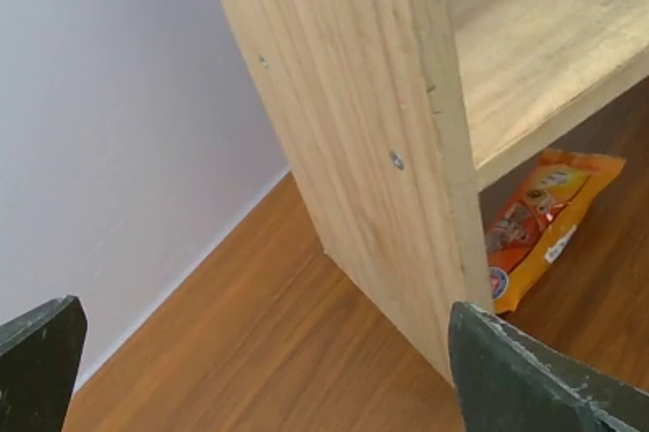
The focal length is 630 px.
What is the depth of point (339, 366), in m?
0.455
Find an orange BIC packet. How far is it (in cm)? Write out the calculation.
Pixel: (531, 232)
Opposite edges: (510, 199), (567, 241)
Size in pixels = √((567 − 510)² + (241 − 199)²) = 71 px
Real size ≈ 5.1 cm
Distance from the camera = focal length × real size ÷ size in pixels = 630 × 5.1 ÷ 71 = 45.3 cm
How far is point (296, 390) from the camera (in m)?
0.451
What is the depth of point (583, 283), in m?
0.441
